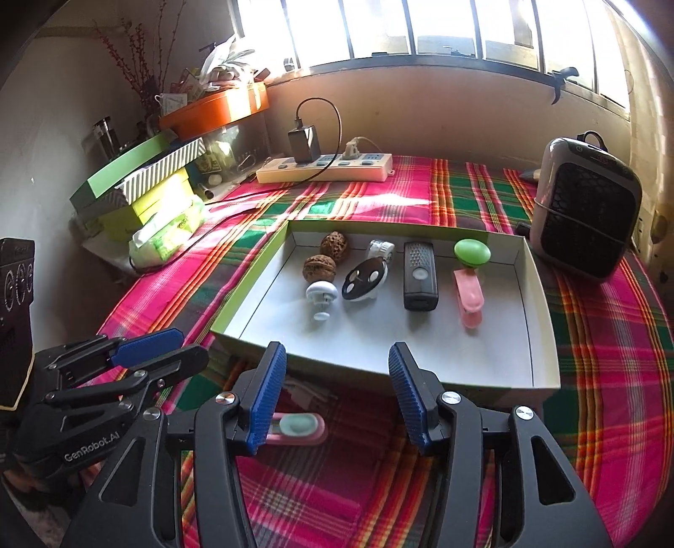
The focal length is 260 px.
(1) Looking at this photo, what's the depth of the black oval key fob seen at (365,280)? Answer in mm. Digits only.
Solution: 203
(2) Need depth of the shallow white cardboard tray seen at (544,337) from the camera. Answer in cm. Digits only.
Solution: 13.3
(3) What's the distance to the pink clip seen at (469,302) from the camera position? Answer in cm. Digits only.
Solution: 16.9
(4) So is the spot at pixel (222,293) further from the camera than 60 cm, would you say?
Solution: Nope.
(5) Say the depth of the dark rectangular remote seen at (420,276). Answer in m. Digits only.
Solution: 0.194
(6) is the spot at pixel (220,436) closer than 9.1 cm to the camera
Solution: Yep.
